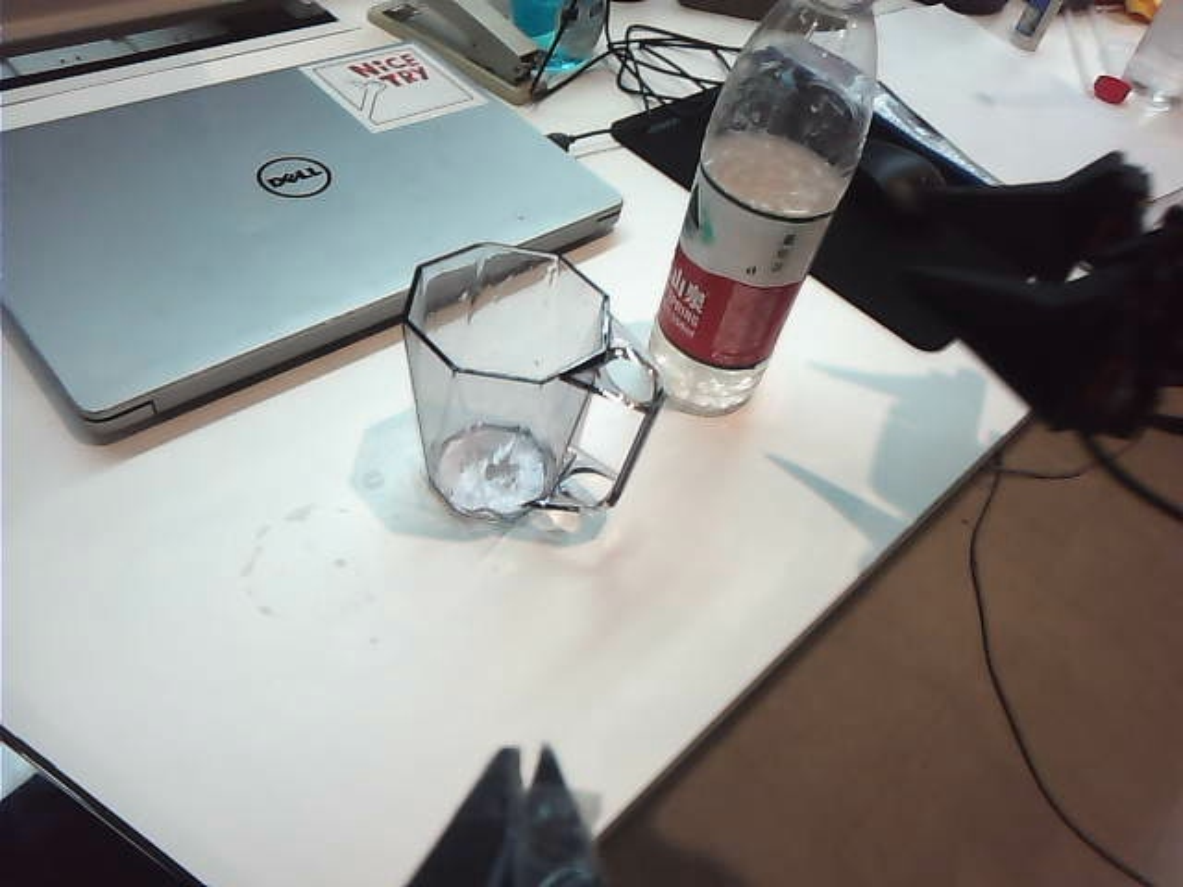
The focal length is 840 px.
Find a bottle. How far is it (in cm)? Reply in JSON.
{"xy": [786, 130], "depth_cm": 33.6}
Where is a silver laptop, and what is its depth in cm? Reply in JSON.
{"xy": [204, 235], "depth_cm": 43.8}
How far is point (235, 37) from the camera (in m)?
0.614
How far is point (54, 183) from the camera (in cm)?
44.6
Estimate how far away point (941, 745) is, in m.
1.153
